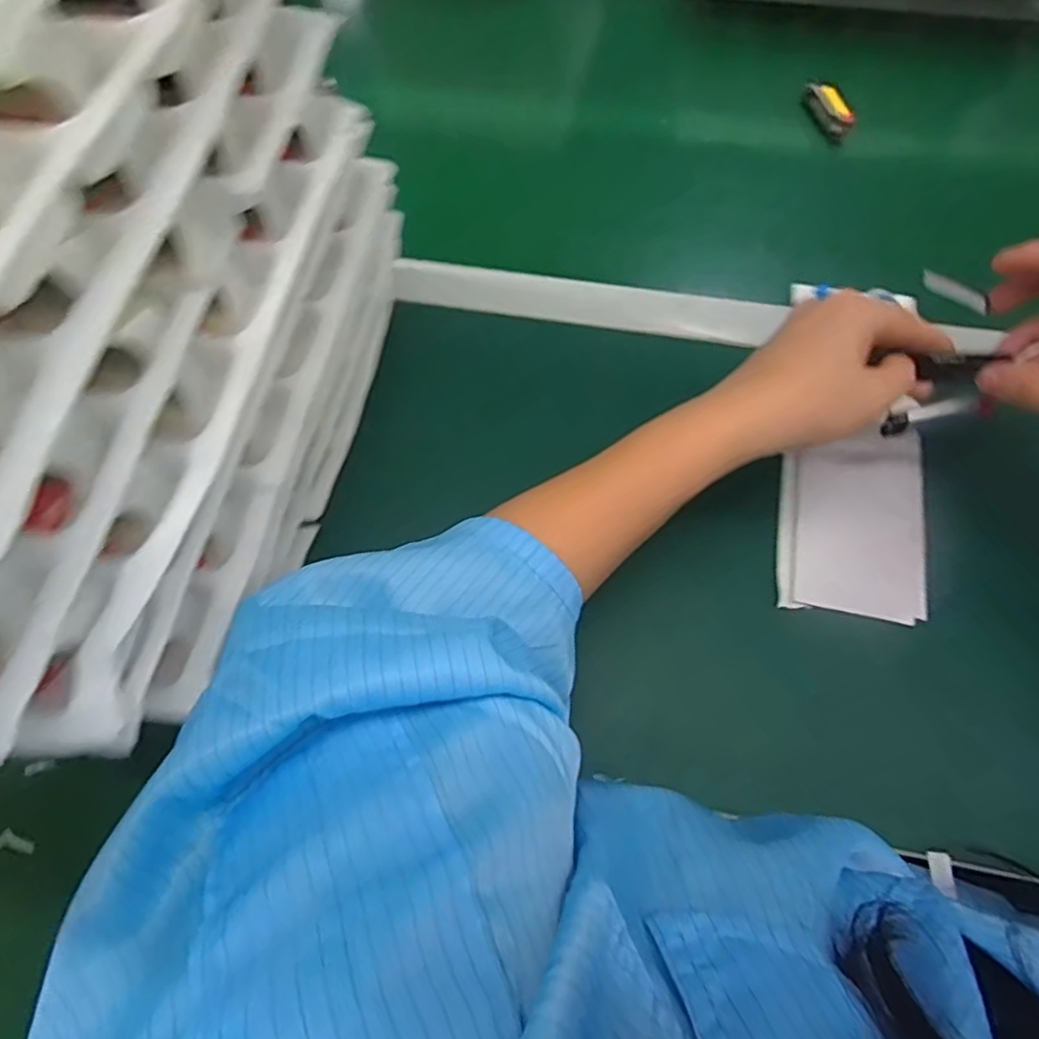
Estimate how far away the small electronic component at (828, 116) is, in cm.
54.1
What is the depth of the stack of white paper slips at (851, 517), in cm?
37.7
